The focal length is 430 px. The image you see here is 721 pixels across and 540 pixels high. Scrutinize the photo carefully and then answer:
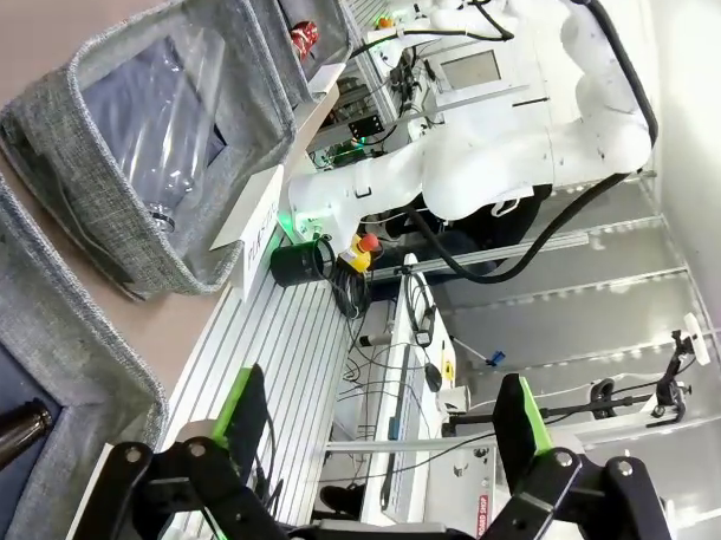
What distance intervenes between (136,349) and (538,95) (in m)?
3.054

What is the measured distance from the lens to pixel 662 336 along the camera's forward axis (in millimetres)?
2522

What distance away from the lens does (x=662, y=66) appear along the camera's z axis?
237.9cm

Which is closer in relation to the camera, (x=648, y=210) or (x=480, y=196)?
(x=480, y=196)

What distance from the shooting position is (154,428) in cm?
26.5

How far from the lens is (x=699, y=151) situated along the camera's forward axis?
2.245 metres

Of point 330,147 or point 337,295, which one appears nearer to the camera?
point 337,295

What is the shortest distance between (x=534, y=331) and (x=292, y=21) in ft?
9.380

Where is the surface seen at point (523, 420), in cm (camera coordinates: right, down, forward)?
(4.7, 4.3, 11.3)

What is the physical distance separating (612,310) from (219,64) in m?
3.182

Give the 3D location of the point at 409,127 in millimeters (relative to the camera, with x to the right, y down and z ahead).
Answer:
(234, -679, 1950)

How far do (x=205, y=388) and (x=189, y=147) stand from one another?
1.175 feet

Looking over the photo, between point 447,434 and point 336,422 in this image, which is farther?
point 447,434

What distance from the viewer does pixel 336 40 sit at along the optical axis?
74.4 centimetres

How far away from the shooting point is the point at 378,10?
2.098m

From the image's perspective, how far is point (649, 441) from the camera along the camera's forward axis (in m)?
2.160

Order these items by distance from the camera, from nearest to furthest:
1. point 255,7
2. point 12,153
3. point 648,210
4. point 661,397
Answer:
point 12,153
point 255,7
point 661,397
point 648,210

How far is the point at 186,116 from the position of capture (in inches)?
17.37

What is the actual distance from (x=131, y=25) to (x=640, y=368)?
125.31 inches

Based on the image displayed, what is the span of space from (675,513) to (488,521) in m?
2.024

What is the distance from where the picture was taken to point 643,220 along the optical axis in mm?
3072

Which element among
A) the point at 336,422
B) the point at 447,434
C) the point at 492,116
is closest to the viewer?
the point at 336,422

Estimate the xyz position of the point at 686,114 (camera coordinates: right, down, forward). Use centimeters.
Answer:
(233.2, -112.3, 228.5)
